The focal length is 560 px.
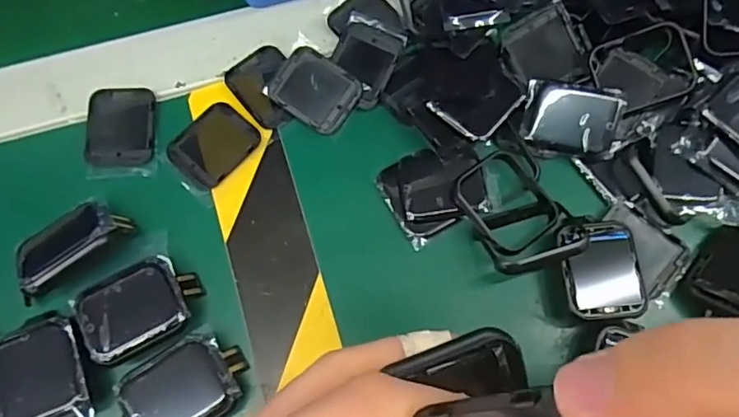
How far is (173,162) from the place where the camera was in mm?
271

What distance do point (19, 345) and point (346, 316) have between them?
137 mm

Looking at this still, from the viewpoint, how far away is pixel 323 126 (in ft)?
0.909

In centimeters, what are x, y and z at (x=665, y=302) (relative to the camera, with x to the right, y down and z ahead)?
(13.4, 4.3, 25.4)

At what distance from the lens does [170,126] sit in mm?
277

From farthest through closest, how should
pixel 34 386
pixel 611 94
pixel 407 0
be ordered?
pixel 407 0, pixel 611 94, pixel 34 386

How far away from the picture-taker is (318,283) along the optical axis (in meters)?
0.257

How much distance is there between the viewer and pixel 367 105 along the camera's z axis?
27.9 cm

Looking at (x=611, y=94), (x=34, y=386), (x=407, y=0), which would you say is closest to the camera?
(x=34, y=386)

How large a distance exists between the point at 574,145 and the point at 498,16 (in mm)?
73

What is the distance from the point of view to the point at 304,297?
0.836 feet

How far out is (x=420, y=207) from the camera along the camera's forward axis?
25.8 centimetres

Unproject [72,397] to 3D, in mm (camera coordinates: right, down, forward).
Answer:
(-119, 76, 224)

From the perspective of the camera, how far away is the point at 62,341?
23.2 cm

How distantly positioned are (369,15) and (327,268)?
13.2 centimetres

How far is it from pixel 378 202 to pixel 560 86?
0.335 ft

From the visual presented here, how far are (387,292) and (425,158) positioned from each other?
0.214ft

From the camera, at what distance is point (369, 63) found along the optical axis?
282 millimetres

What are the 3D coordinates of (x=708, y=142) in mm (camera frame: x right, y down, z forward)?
(154, -30, 254)

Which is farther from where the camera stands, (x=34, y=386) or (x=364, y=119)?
(x=364, y=119)

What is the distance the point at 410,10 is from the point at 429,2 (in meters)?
0.011

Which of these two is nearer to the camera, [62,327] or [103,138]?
[62,327]
